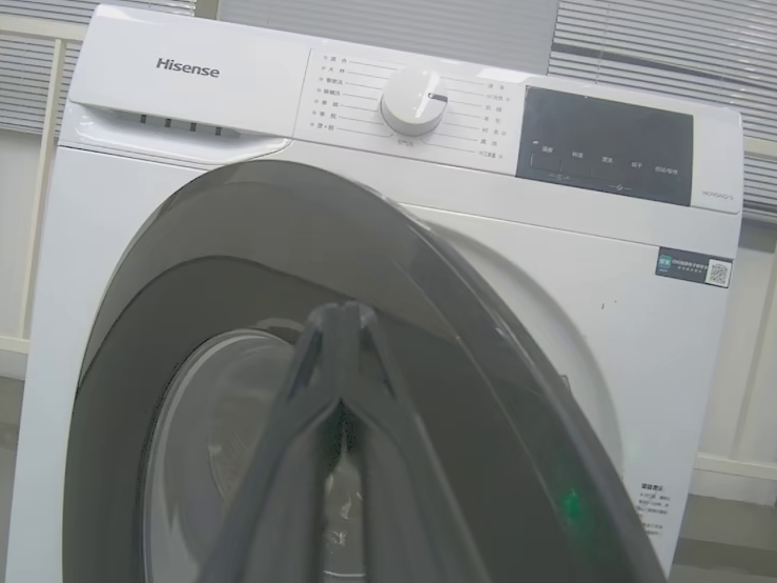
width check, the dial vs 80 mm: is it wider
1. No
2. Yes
1.
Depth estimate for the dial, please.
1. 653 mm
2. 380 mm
2.
